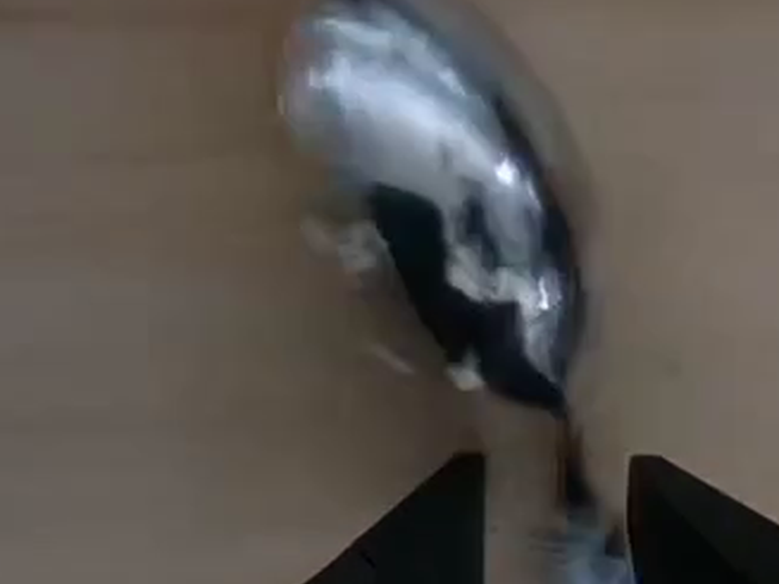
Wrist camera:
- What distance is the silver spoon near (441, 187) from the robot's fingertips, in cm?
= 4.8
